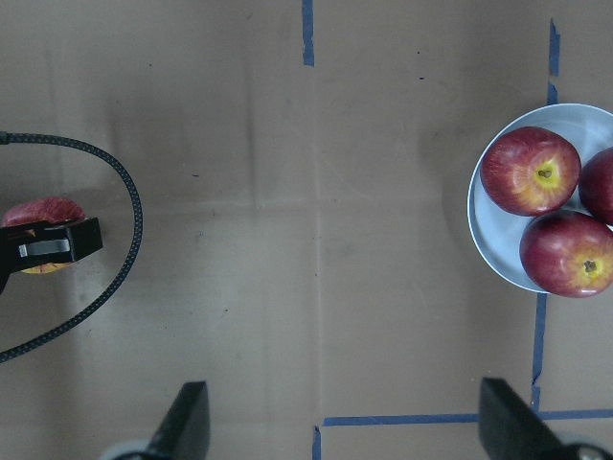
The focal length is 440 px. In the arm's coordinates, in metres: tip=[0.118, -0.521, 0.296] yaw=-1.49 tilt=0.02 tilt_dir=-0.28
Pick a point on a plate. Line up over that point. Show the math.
Plate: pixel (586, 125)
Spot straight below the gripper: (320, 262)
Gap right in the image ~ 0.256 m
Gap up in the image ~ 0.131 m
Image right, in the arm's axes = (cos(yaw), sin(yaw)) = (cos(-1.49), sin(-1.49)) = (0.081, -0.997)
Image up, in the arm's axes = (-sin(yaw), cos(yaw)) = (0.997, 0.081)
Move = gap right * image right + gap up * image up = 0.256 * (0.081, -0.997) + 0.131 * (0.997, 0.081) = (0.151, -0.245) m
Target = tip + move = (0.118, -0.521) + (0.151, -0.245) = (0.269, -0.766) m
Length of the move = sqrt(0.151**2 + (-0.245)**2) = 0.288 m
Lined up to begin with (within 0.02 m)? 0.288 >= 0.02, so no
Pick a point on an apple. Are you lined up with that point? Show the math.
Apple: pixel (531, 168)
Spot straight below the gripper: (320, 262)
Gap right in the image ~ 0.176 m
Gap up in the image ~ 0.088 m
Image right, in the arm's axes = (cos(yaw), sin(yaw)) = (cos(-1.49), sin(-1.49)) = (0.081, -0.997)
Image up, in the arm's axes = (-sin(yaw), cos(yaw)) = (0.997, 0.081)
Move = gap right * image right + gap up * image up = 0.176 * (0.081, -0.997) + 0.088 * (0.997, 0.081) = (0.102, -0.168) m
Target = tip + move = (0.118, -0.521) + (0.102, -0.168) = (0.220, -0.689) m
Length of the move = sqrt(0.102**2 + (-0.168)**2) = 0.197 m
Lined up (within 0.02 m)? 0.197 >= 0.02, so no
